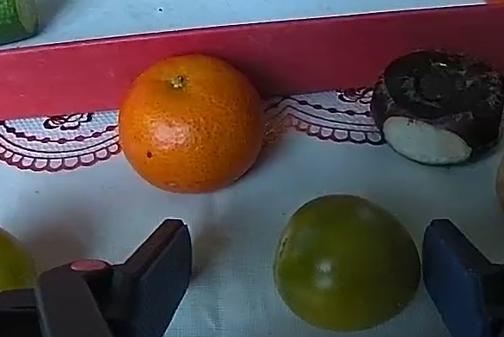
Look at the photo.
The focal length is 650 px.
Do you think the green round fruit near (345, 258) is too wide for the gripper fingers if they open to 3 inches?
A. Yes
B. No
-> B.
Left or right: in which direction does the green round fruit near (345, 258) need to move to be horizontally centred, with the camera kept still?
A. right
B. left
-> B.
